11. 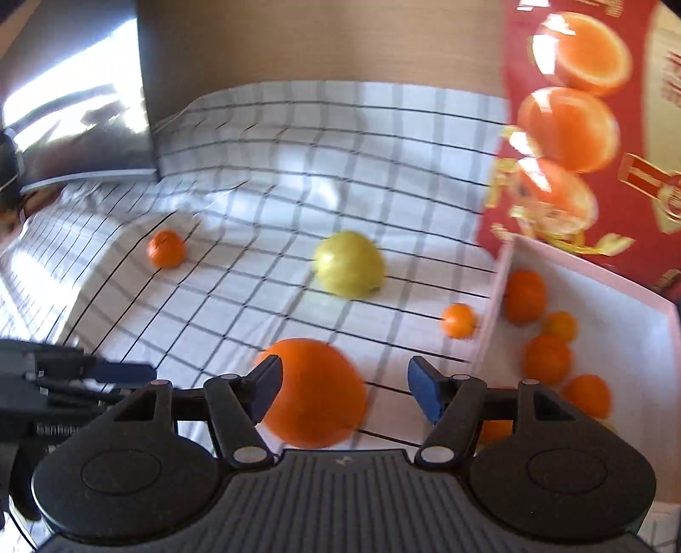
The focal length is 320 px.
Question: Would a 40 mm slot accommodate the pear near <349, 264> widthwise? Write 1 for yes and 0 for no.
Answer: 0

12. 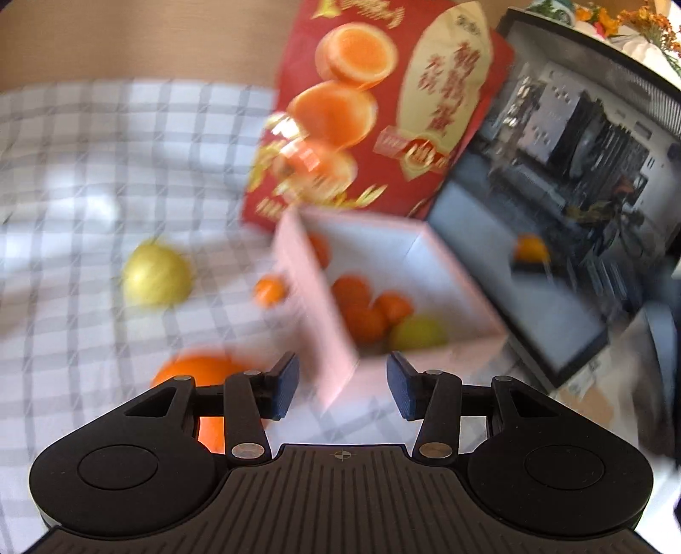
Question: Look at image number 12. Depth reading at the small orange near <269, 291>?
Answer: The camera is 295 mm from the small orange near <269, 291>.

